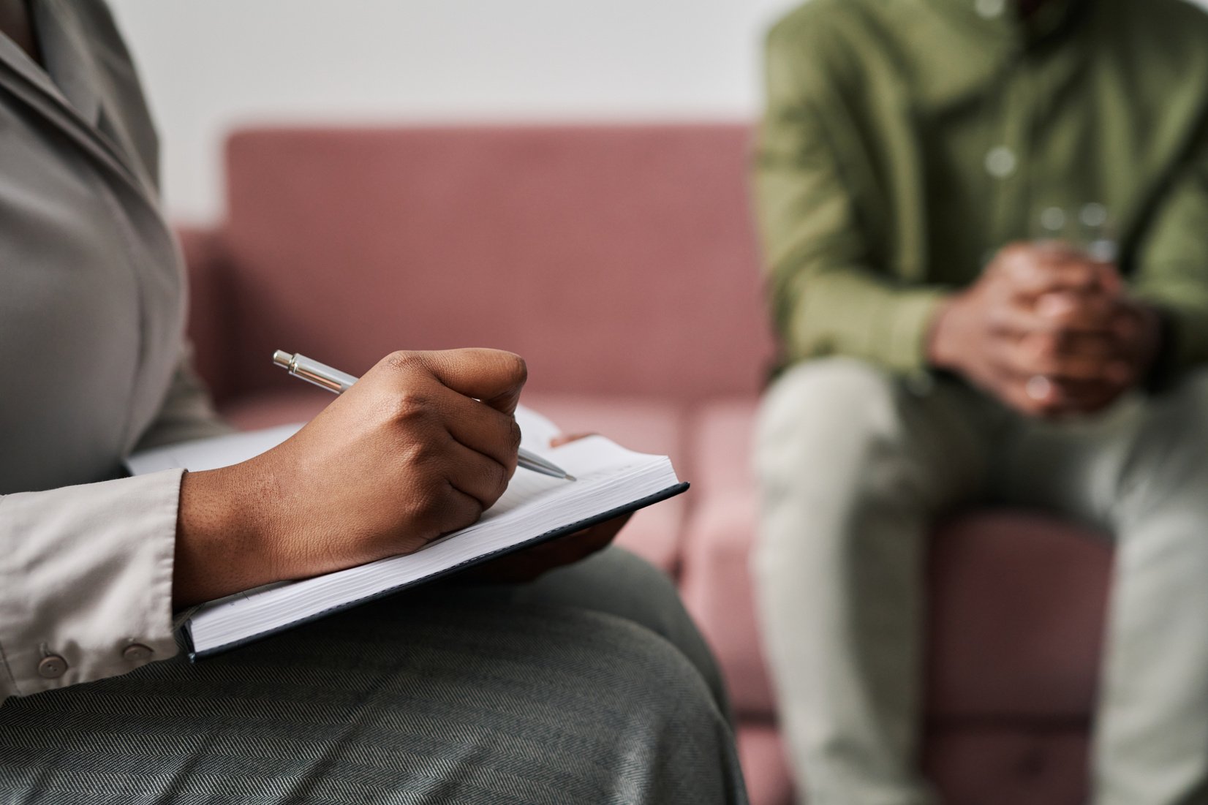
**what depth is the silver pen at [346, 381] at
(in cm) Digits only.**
52.6

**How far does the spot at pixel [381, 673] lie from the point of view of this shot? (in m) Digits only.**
0.534

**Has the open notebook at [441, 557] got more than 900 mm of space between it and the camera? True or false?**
false

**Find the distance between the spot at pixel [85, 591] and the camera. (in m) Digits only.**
0.492

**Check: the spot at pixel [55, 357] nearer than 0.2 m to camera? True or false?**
false

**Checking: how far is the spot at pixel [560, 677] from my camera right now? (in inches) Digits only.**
21.6

